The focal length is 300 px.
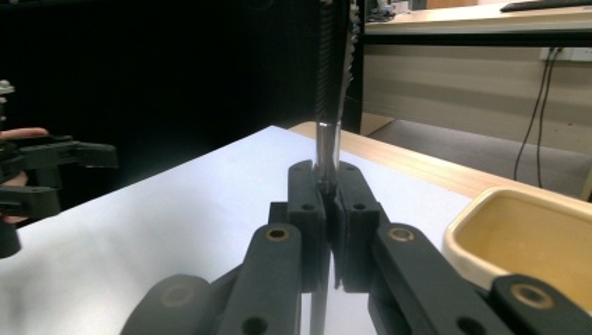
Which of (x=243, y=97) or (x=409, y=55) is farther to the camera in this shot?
(x=409, y=55)

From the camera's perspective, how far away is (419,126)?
5.778ft

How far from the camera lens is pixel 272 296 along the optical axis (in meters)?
0.05

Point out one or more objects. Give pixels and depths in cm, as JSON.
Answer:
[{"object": "thin brush", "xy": [326, 90], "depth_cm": 7.8}]

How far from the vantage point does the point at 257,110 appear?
1404 mm

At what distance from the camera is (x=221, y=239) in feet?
1.19

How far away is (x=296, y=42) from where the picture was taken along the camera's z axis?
144.1 cm

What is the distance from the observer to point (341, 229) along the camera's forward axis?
82 millimetres

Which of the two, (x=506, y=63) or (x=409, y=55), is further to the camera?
(x=409, y=55)

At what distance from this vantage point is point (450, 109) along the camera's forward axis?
142.4 cm

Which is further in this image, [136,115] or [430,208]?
[136,115]

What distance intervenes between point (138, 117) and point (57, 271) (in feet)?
2.57

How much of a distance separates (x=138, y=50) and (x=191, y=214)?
2.687 feet

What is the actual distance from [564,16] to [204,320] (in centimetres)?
135.7

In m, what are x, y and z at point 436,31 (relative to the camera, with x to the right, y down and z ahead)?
(0.502, -0.484, 1.066)

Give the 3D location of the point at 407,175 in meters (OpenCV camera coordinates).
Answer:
(0.158, 0.010, 0.425)

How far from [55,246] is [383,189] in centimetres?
44.4

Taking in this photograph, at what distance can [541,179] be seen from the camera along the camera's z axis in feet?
4.18
